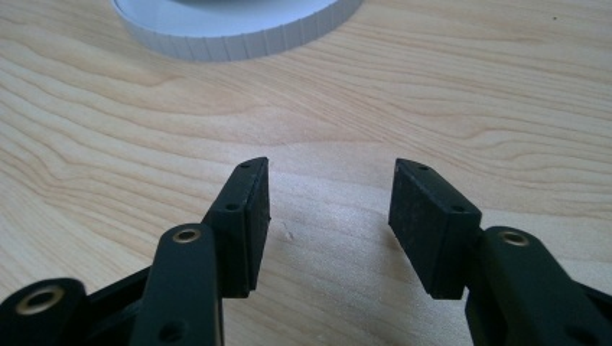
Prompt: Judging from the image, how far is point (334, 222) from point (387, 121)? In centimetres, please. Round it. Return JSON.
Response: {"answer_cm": 5}

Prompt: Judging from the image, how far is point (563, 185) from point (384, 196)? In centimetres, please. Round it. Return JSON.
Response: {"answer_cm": 7}

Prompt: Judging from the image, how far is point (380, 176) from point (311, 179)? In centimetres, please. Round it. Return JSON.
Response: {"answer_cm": 3}

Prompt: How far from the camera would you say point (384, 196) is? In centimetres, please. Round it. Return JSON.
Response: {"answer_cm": 12}

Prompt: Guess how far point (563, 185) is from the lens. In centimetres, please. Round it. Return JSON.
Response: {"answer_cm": 12}

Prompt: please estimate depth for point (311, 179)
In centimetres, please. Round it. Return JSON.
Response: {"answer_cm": 13}

